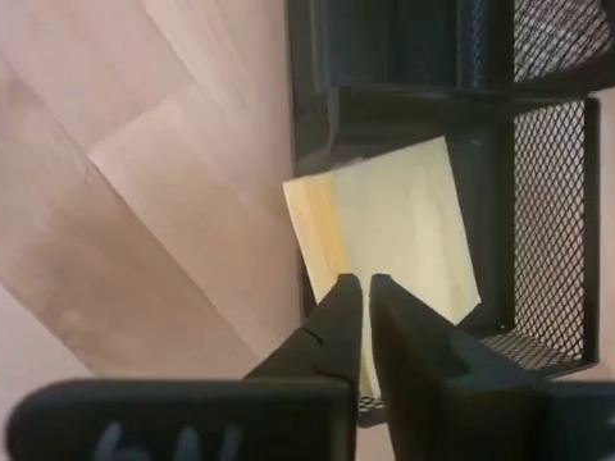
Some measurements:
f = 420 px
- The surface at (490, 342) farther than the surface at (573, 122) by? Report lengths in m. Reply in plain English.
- The gap is 0.028 meters.
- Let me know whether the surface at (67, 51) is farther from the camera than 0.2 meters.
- no
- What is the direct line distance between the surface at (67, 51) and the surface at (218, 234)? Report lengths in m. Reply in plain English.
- It comes to 0.081 meters.
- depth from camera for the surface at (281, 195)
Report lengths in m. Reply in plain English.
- The camera is 0.169 meters from the surface at (281, 195).
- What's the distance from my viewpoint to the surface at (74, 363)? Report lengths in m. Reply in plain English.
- That's 0.154 meters.
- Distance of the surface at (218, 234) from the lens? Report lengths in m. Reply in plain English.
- Looks like 0.164 meters.
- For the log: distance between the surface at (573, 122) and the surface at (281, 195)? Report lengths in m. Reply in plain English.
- That's roughly 0.114 meters.
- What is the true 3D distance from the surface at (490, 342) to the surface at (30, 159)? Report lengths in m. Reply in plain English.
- Roughly 0.190 meters.
